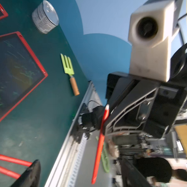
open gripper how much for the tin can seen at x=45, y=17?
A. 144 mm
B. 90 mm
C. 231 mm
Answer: B.
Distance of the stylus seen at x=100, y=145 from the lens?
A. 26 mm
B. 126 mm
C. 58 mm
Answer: B.
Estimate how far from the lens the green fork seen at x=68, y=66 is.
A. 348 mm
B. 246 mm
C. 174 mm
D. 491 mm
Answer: D.
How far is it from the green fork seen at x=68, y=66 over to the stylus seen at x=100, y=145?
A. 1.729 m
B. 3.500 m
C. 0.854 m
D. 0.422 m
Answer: D.
